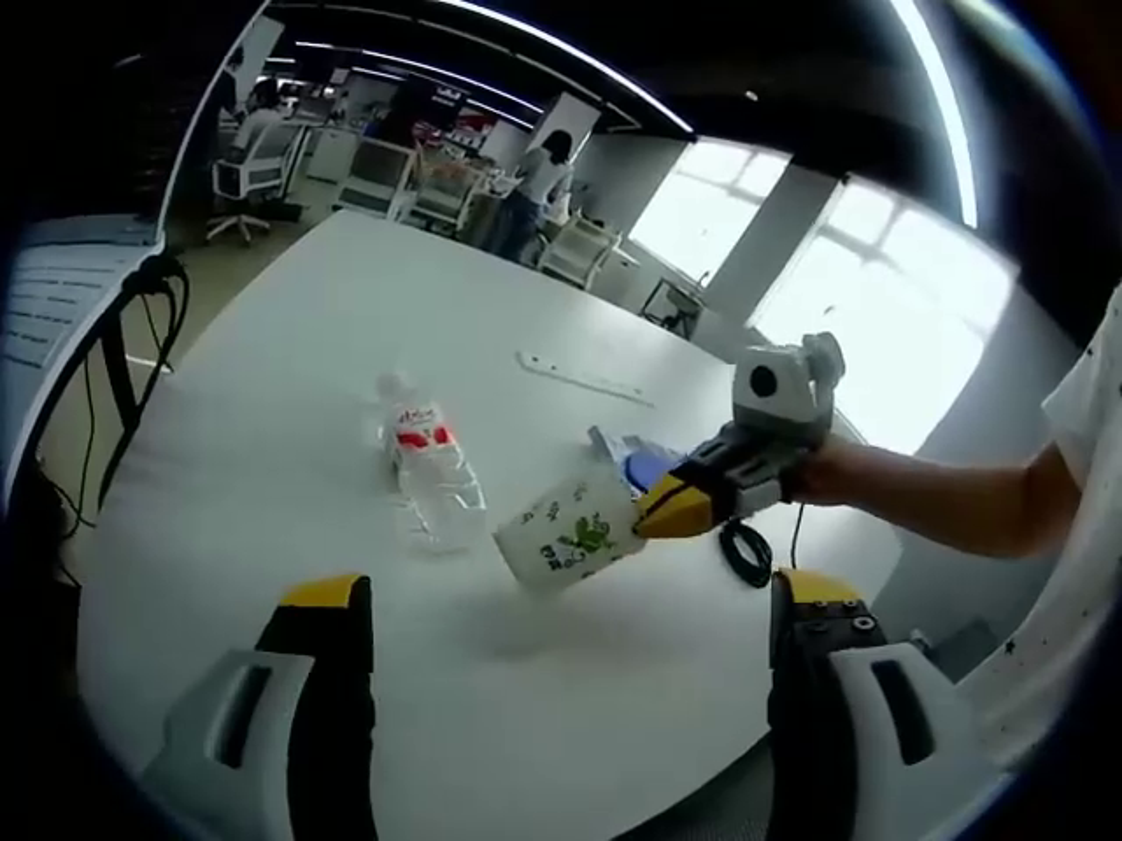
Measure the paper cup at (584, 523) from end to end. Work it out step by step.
Physical size ≈ 8.6 cm
Opposite edges: (506, 563), (632, 500)
Apparent size = √((632 − 506)² + (563 − 500)²) = 141 px
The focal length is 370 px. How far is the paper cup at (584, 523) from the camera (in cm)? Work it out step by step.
Distance from the camera = focal length × physical size ÷ apparent size = 370 × 8.6 ÷ 141 = 22.6 cm
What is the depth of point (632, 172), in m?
4.380
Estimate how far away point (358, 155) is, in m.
1.650
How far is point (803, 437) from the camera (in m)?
0.234
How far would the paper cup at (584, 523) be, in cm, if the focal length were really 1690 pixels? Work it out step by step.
Distance from the camera = focal length × physical size ÷ apparent size = 1690 × 8.6 ÷ 141 = 103.1 cm
